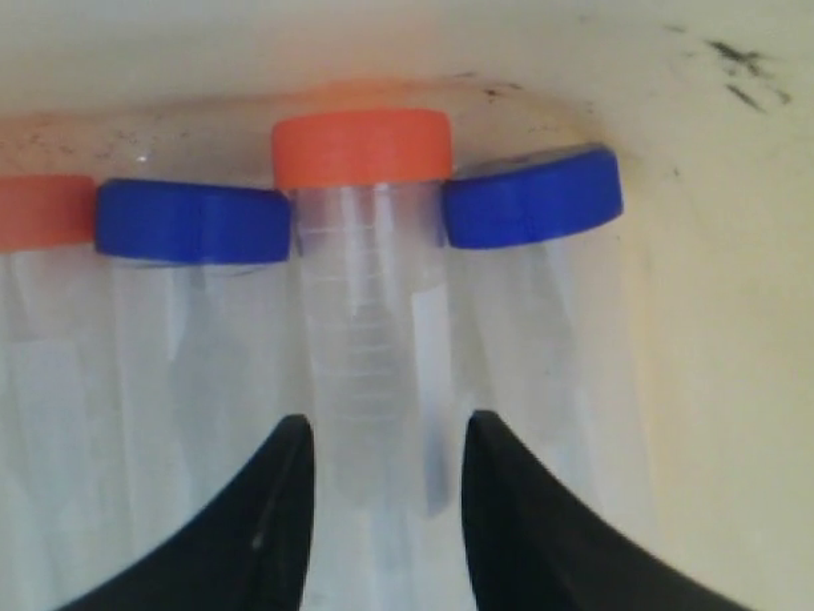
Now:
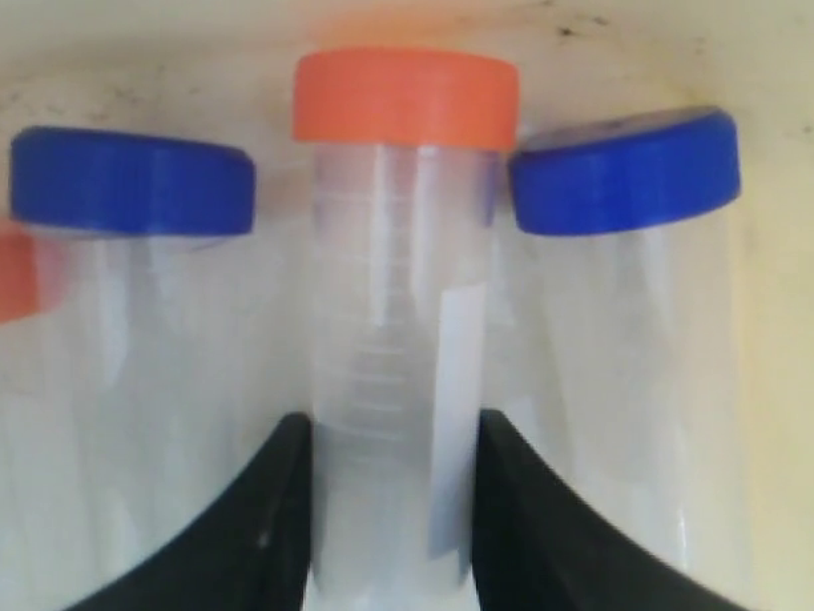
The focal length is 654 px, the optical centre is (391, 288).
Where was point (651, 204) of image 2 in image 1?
[552, 221]
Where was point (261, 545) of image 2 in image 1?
on the gripper
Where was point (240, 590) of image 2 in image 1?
on the gripper
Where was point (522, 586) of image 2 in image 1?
on the gripper
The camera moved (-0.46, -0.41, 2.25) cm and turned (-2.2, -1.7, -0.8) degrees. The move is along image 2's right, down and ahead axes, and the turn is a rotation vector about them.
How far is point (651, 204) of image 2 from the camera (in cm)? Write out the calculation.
Same point in image 1: (552, 221)
Lens distortion: small
Corrected for the turn = (552, 221) rotated by (2.2, 1.7, 0.8) degrees = (575, 197)
Shift in x = 575 - 651 = -76 px
Pixels from centre = 575 - 391 = 184 px
Depth = (focal length * move right - pixels from centre * move ahead) / shift = (654 * (-0.46) - 184 * 2.25) / (-76) = (-300.84 - 414) / (-76) = -714.84 / (-76) = 9.4 cm
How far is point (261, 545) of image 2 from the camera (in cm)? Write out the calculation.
Same point in image 1: it moves with the camera, so can't triangulate
Estimated depth ≈ 7.2 cm
